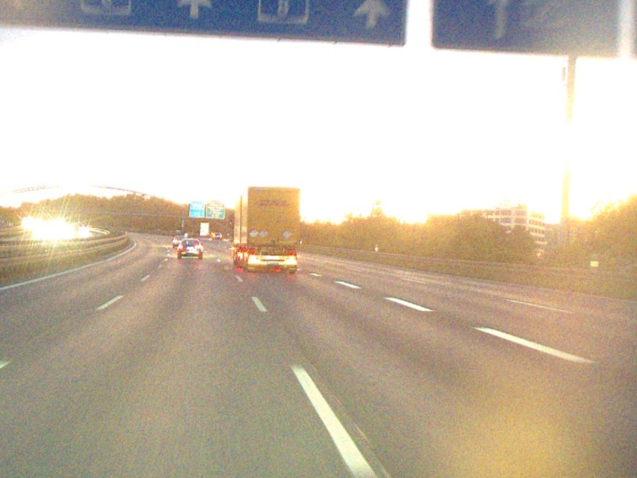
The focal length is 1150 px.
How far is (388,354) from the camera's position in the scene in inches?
637

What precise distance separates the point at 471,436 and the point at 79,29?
1707 centimetres

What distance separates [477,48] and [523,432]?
16023 mm

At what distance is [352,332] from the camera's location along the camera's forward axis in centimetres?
1971

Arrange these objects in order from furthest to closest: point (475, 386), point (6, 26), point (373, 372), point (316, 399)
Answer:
point (6, 26)
point (373, 372)
point (475, 386)
point (316, 399)

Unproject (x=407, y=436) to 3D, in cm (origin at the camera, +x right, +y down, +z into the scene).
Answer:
(70, 150, 927)

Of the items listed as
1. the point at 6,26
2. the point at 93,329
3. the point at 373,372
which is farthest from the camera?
the point at 6,26

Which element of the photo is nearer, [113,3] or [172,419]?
[172,419]

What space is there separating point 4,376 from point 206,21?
42.5 ft

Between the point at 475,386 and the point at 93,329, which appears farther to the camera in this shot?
the point at 93,329

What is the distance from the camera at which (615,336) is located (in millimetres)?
19989

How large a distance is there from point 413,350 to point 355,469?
899cm

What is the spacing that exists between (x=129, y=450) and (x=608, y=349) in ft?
34.9

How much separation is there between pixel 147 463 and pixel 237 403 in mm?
3167

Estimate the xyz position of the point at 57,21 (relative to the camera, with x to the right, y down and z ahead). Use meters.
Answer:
(-5.51, -4.37, 24.03)

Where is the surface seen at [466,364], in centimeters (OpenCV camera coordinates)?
(189, 153, 1494)

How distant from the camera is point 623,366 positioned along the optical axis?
15.0 meters

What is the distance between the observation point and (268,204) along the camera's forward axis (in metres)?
54.3

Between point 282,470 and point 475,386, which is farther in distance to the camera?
point 475,386

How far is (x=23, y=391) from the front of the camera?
11.7 meters

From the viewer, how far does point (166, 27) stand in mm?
24233

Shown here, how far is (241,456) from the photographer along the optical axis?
27.6 feet

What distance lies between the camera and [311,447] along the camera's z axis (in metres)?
8.71
